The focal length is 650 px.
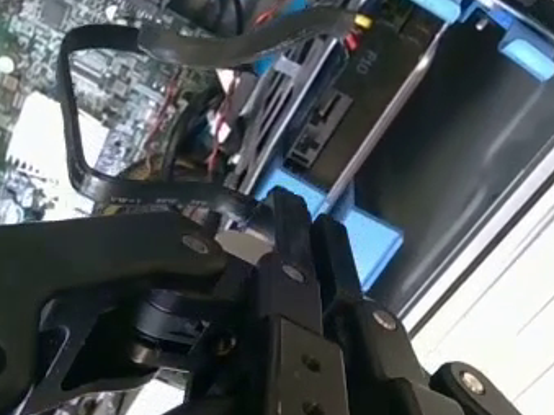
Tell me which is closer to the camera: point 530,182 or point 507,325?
point 530,182

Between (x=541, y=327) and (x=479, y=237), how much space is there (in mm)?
257

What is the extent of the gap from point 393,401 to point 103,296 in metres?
0.047

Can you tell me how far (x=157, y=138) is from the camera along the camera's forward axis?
0.347 m

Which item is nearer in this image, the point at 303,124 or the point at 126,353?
the point at 126,353

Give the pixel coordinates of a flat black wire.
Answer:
[110, 187]

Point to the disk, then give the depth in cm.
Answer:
(334,113), 20.2 cm

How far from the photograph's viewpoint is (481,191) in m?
0.219

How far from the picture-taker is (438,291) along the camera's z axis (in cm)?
21.6

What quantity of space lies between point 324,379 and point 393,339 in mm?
33

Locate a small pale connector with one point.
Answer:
[244, 240]

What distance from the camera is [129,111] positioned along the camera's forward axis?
13.70 inches

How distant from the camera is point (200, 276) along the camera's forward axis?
0.108 metres

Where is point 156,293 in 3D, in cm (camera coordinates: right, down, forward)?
(-1.9, 1.4, 10.3)

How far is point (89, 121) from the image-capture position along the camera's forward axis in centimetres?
35.0

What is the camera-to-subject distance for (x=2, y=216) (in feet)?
1.264

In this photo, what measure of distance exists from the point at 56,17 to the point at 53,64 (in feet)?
0.082

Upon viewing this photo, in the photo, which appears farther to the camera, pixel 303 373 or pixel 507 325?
pixel 507 325

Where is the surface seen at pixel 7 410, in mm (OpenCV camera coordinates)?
(-28, 21, 66)

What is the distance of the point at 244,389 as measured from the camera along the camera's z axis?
0.298 feet
